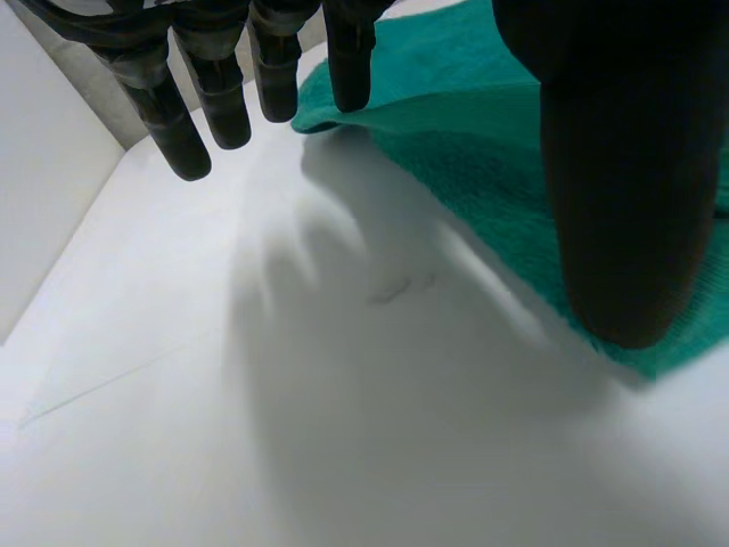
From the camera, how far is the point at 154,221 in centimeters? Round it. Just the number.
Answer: 37
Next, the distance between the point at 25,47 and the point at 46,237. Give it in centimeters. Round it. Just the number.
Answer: 28
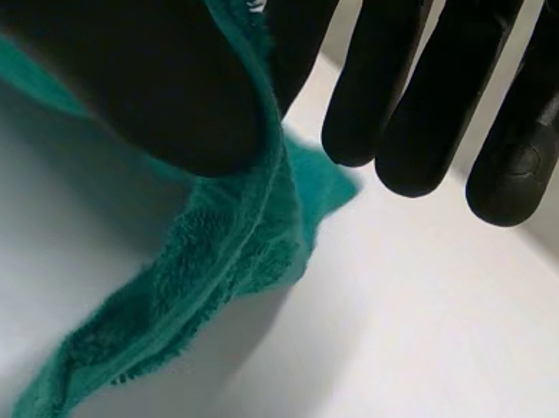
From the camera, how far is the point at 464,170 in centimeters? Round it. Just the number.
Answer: 66
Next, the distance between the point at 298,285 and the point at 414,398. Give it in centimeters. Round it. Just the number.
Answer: 9
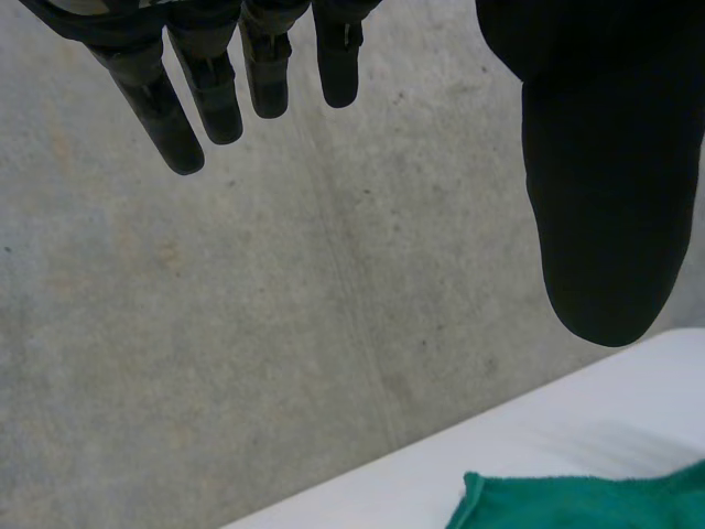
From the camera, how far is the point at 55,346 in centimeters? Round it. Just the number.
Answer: 59
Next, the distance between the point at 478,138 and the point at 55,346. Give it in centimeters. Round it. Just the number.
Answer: 75
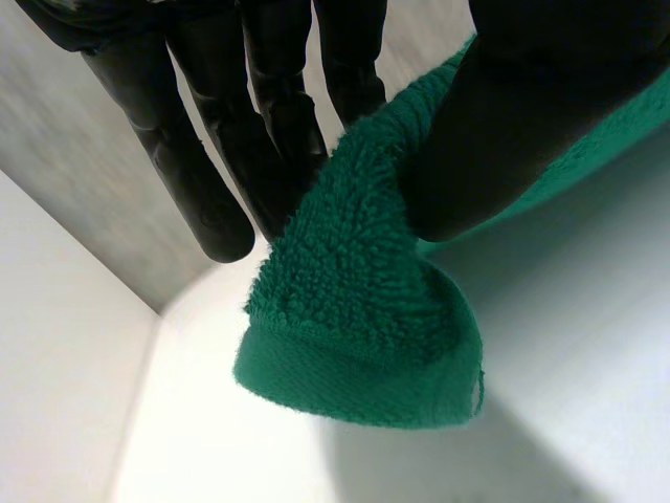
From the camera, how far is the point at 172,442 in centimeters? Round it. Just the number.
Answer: 37
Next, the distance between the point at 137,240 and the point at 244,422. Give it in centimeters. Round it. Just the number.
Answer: 44
